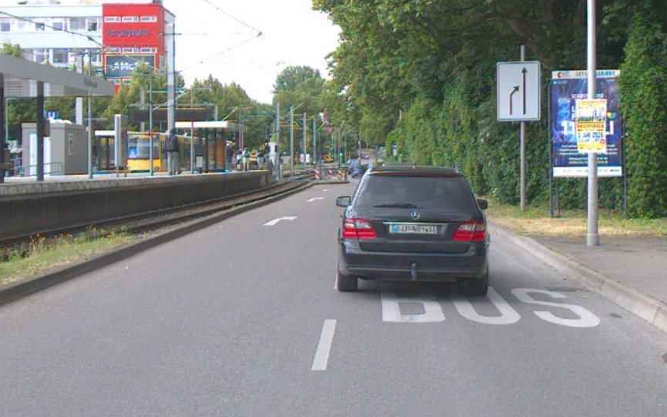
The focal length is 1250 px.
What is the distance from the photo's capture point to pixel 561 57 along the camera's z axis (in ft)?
124

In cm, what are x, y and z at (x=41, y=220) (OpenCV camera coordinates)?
(-720, 28, 3108)

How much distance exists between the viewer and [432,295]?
14.8 meters

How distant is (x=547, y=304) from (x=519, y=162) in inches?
995

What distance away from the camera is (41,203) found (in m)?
31.1

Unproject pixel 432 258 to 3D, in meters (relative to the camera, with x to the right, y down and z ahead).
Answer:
(1.08, 0.52, 13.63)

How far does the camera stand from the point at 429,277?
1368 centimetres

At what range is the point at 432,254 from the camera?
44.8 ft

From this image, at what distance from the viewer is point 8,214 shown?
93.6 feet

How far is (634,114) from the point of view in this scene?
32.2m

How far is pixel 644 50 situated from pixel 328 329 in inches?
906

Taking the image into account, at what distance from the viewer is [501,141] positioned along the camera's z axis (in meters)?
39.7

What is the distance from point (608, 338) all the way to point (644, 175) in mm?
21633

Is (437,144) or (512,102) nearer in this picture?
(512,102)

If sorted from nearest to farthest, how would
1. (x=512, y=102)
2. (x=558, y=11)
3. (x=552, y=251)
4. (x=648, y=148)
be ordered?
(x=552, y=251) < (x=648, y=148) < (x=512, y=102) < (x=558, y=11)

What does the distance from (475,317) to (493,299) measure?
5.83 ft

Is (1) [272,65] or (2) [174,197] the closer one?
(2) [174,197]

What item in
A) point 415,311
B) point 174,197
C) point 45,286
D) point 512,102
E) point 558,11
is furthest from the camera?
point 174,197

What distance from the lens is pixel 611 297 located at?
14893 mm

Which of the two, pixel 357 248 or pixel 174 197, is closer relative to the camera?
pixel 357 248

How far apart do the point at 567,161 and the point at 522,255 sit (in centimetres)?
1198

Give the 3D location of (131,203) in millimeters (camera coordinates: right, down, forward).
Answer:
(-6607, -143, 41056)

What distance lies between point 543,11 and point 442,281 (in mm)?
25943
